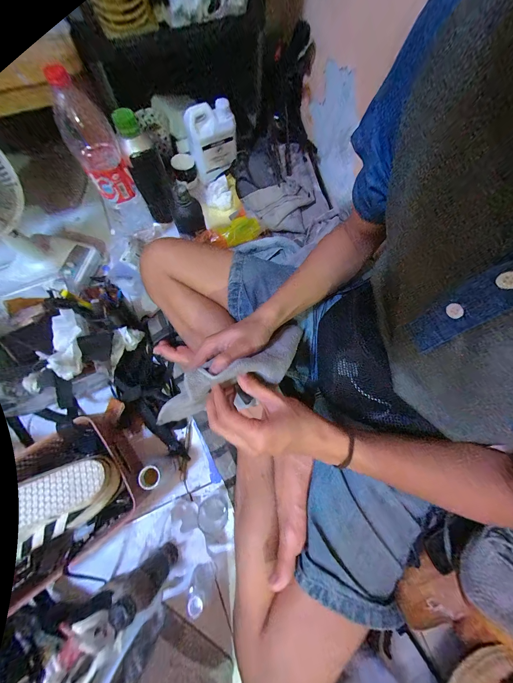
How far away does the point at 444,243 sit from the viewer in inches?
10.72

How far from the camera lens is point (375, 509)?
1.124ft

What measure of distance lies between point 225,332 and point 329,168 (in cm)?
64.6

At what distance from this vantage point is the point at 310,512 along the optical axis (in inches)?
13.62

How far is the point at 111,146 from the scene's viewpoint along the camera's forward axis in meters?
0.475

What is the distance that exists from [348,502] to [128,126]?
767mm

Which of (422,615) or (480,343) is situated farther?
(422,615)

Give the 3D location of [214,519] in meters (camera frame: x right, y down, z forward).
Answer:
(-0.075, 0.321, 0.425)

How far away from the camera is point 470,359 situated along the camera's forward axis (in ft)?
0.590

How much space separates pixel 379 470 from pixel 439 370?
14.0 cm

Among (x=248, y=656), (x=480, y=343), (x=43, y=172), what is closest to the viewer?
(x=480, y=343)

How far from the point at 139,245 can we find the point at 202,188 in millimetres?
314

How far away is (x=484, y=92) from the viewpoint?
0.672 ft

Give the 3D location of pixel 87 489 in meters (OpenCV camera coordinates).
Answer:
(-0.249, 0.218, 0.348)

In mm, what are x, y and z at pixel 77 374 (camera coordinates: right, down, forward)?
(-318, 60, 421)

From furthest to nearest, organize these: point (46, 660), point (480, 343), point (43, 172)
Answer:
point (43, 172), point (46, 660), point (480, 343)

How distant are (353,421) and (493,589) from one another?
1.002 feet

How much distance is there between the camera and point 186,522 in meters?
0.436

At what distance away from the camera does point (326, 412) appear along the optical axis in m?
0.391

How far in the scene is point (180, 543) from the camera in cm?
41.6

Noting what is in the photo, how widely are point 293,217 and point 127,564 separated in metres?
0.828

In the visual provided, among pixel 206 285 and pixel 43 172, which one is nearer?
pixel 206 285

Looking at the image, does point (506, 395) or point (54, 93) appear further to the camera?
point (54, 93)
